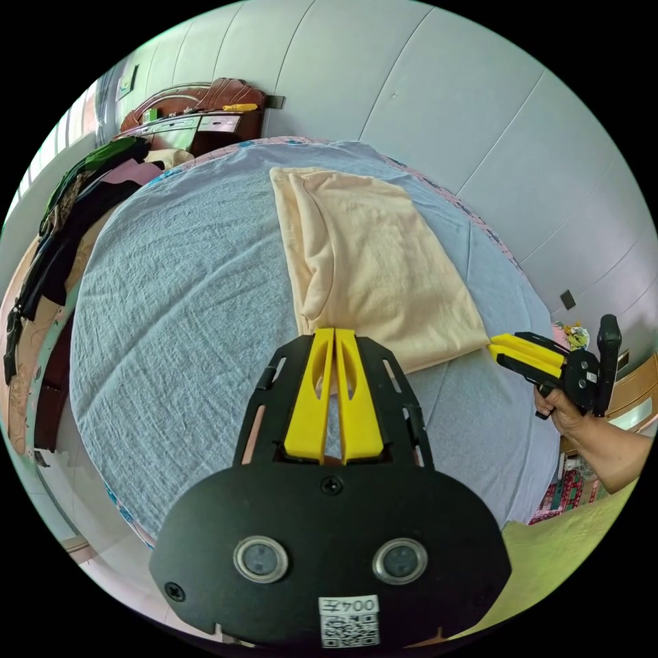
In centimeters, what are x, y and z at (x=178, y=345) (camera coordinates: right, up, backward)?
(-13.8, -1.0, -14.1)

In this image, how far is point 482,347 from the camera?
9.78 inches

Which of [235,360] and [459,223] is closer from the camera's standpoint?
[235,360]

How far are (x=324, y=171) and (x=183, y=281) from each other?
0.986 ft

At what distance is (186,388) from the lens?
131 millimetres

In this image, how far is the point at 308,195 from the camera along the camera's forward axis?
0.248 meters

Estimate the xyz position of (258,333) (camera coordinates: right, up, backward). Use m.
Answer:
(-0.067, 0.001, -0.170)

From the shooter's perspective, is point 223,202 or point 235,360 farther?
point 223,202

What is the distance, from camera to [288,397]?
77 millimetres

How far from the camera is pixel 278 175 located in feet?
0.835

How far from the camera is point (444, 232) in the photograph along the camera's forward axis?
0.395 m

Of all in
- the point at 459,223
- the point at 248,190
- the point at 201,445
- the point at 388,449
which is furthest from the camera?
the point at 459,223

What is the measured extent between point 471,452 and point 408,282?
0.237 metres

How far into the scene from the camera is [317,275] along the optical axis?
18.8 cm

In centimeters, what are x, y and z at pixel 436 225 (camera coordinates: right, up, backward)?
(26.3, 27.1, -39.7)

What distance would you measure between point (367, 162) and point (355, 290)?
1.999ft

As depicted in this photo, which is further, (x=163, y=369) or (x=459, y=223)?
(x=459, y=223)

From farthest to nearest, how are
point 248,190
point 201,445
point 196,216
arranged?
1. point 248,190
2. point 196,216
3. point 201,445

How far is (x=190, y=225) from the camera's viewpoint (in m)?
0.197

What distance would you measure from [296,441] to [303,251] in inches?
7.89

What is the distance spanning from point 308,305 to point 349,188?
27.7cm

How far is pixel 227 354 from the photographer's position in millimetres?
154

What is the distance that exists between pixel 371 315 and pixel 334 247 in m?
0.100
